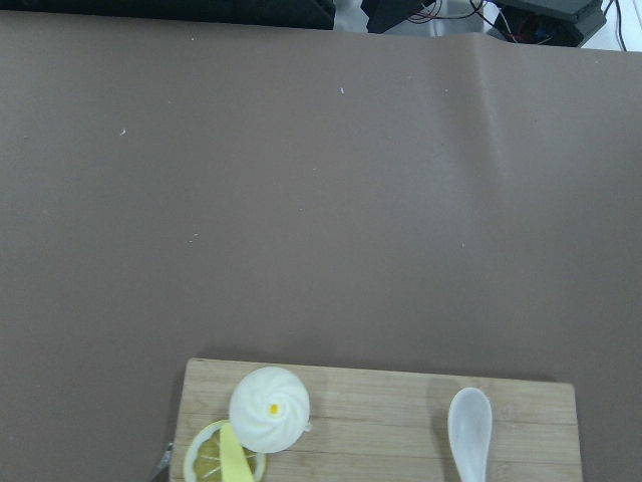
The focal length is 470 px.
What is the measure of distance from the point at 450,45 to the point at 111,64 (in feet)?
1.175

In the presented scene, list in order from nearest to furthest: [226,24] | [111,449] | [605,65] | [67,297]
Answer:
[111,449]
[67,297]
[226,24]
[605,65]

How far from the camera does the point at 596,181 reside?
0.494 m

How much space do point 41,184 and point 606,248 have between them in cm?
53.9

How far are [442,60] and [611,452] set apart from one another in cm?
41.7

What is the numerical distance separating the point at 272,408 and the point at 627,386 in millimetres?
334

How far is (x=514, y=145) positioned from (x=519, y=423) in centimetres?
27.7

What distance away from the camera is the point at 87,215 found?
40.4 centimetres

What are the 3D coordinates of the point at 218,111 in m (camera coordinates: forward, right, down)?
(0.454, -0.100, -0.128)

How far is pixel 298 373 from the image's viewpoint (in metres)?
0.375

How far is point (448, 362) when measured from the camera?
0.412 meters

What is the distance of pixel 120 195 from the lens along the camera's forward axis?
414 millimetres

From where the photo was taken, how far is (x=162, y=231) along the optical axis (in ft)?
1.343

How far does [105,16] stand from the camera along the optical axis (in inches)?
18.70

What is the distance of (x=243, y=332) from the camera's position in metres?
0.393

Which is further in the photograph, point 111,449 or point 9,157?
point 9,157

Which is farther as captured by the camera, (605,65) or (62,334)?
(605,65)

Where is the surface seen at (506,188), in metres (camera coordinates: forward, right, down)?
(0.475, 0.188, -0.057)

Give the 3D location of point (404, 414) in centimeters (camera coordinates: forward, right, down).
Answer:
(37.8, 6.7, 13.8)

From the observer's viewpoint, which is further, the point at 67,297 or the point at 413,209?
the point at 413,209

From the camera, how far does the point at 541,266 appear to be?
1.491 ft

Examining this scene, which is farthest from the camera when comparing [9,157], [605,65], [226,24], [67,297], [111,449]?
[605,65]

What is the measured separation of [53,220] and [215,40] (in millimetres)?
237
